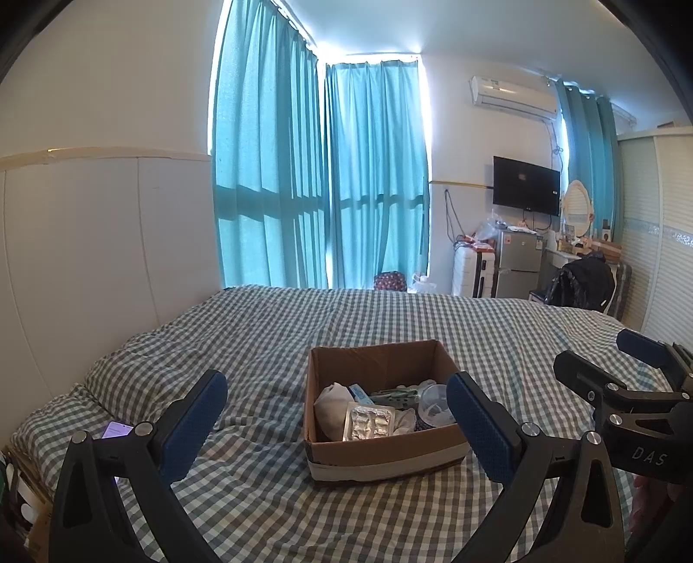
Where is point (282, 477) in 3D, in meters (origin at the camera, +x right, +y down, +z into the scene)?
(-0.071, 0.237, 0.287)

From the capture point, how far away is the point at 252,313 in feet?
2.421

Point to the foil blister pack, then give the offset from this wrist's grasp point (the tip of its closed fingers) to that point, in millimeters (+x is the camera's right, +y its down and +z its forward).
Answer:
(368,422), offset (44, 134, 199)

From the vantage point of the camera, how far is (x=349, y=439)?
31.4 centimetres

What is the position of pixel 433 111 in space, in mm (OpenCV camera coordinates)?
(855, -1639, 1822)

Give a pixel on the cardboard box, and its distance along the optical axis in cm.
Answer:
[381, 453], 25.5 cm

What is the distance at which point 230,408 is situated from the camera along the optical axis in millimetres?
409

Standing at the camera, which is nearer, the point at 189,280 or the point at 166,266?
the point at 166,266

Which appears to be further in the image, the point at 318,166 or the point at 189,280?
the point at 318,166

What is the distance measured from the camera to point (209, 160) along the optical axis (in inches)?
30.30

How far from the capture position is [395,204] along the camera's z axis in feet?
7.560

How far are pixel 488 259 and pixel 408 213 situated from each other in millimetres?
874

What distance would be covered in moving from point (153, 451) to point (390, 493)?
31.5 centimetres

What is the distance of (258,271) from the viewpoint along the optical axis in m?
1.300

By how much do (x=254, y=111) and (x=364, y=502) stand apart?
147.4 cm

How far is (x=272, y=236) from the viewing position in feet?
4.536

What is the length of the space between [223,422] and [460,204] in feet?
7.621

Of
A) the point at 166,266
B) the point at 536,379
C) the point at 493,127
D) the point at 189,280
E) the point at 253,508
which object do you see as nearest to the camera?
the point at 253,508

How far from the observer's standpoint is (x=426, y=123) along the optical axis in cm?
192.4

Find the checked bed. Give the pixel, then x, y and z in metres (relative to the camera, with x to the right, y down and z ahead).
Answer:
(498, 338), at (0.384, 0.098, 0.543)
